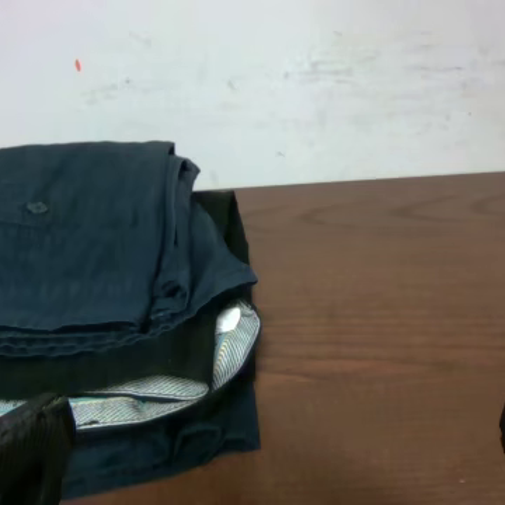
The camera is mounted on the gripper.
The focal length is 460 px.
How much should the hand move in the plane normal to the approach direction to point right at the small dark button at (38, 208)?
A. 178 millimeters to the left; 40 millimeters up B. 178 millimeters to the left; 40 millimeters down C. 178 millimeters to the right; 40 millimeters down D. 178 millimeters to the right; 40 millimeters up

B

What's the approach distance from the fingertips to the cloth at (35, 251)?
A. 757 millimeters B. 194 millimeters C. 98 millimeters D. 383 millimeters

B

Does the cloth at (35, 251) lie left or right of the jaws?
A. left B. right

A

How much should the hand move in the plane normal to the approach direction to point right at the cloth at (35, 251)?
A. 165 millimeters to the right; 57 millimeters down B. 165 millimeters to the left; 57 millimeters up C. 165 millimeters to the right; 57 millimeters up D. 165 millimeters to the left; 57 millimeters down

D

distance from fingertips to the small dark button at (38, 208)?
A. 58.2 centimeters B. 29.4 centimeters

B

